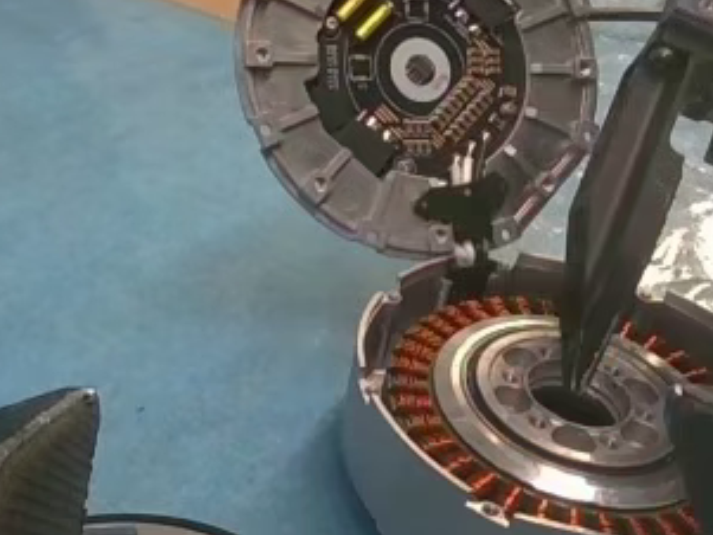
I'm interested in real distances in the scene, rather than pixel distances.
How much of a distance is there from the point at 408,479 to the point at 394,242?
6.8 centimetres

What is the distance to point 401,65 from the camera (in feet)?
0.77

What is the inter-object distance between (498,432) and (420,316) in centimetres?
4.2

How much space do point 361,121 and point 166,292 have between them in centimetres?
7.1

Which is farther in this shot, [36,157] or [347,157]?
[36,157]

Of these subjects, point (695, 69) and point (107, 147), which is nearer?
point (695, 69)

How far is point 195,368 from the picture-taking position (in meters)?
0.23

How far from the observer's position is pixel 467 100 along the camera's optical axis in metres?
0.24

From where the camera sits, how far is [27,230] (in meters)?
0.27

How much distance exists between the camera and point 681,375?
21.4 cm

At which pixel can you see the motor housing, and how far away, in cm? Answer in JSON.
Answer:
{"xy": [548, 450], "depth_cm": 18.3}

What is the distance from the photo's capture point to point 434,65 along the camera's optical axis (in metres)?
0.24

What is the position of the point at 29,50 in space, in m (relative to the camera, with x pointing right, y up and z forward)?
(-0.133, 0.089, 0.375)

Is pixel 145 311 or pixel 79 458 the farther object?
pixel 145 311

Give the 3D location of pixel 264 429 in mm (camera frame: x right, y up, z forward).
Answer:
(-21, -38, 212)

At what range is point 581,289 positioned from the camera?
0.656ft

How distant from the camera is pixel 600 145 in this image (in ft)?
0.69

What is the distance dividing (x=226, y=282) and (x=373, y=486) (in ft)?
0.31
